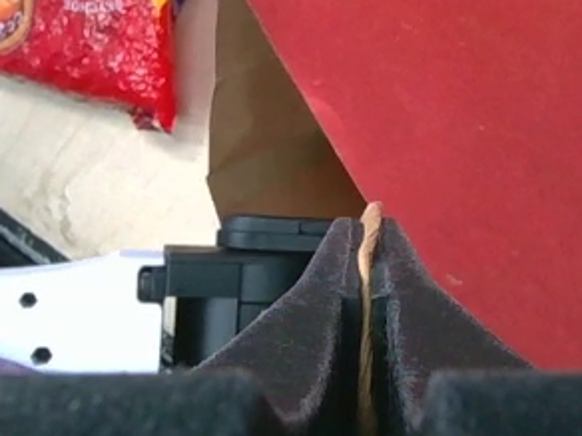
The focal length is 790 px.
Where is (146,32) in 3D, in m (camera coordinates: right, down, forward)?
(-0.093, -0.121, 0.512)

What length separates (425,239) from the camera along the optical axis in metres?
0.192

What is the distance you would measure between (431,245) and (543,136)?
5.2 centimetres

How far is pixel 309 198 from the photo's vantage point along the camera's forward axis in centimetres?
30.6

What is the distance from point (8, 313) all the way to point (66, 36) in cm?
32.8

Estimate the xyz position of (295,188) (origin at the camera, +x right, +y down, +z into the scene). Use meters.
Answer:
(0.002, -0.012, 0.307)

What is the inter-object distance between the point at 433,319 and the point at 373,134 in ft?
0.373

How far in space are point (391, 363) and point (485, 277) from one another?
0.384 feet

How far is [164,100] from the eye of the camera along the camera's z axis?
52.6cm

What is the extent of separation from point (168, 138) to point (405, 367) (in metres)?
0.506

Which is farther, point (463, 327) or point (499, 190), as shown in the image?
point (499, 190)

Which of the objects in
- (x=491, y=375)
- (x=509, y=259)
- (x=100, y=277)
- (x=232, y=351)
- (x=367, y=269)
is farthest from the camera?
(x=100, y=277)

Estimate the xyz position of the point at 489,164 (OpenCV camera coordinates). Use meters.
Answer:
(0.053, -0.014, 0.207)

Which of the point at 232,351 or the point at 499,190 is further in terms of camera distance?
the point at 499,190

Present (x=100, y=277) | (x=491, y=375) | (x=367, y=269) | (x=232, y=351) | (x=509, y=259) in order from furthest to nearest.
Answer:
(x=100, y=277) > (x=509, y=259) > (x=367, y=269) > (x=232, y=351) > (x=491, y=375)

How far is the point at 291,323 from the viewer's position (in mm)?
95

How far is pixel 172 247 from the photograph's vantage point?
0.289m

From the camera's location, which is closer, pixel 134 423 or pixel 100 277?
pixel 134 423

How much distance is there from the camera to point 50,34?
0.549 m

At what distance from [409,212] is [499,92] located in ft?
0.169

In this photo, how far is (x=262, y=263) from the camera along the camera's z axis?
27.0 centimetres

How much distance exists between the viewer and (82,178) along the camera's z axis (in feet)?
1.994

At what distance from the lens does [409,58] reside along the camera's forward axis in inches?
8.54
